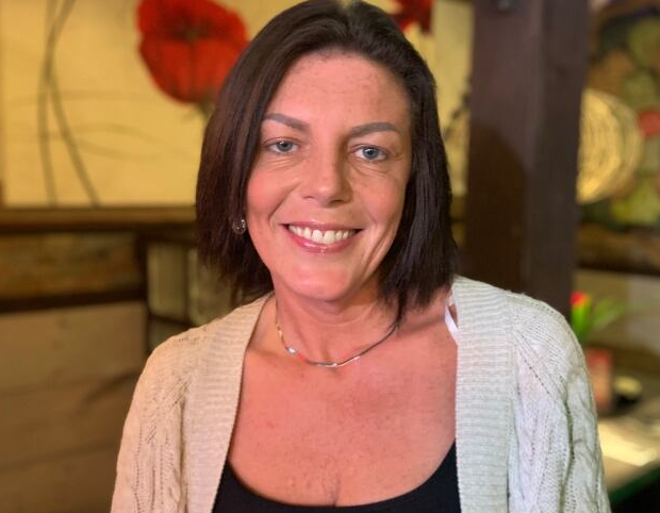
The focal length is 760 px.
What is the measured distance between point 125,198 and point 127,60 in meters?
0.50

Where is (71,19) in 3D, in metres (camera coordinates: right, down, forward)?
(-0.87, -0.80, 2.62)

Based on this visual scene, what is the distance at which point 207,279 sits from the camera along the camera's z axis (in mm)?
2765

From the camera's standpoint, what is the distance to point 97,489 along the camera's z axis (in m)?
3.08

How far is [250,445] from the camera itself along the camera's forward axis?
105 cm

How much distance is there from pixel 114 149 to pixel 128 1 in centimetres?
52

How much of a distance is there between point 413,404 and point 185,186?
7.03 ft

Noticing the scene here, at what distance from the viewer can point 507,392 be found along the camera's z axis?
3.20 ft

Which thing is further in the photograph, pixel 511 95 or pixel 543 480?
pixel 511 95

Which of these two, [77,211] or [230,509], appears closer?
[230,509]

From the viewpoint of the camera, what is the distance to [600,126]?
3082 millimetres

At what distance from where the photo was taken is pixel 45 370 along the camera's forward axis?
2.88m

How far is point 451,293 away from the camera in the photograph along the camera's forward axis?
43.6 inches

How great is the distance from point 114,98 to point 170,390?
1967 mm

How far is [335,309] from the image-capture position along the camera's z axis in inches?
43.6

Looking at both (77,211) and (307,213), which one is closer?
(307,213)

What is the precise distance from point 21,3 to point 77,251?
885 millimetres

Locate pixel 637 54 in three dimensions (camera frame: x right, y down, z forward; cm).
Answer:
(164, -108, 407)

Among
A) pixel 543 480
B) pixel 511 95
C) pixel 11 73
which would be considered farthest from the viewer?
pixel 11 73

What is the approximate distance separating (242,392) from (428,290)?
307 millimetres

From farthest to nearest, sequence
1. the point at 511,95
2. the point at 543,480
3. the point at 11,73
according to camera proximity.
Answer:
the point at 11,73, the point at 511,95, the point at 543,480

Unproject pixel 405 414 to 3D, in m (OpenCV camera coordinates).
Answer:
(0.10, 0.22, 1.05)

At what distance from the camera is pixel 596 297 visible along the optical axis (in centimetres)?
422
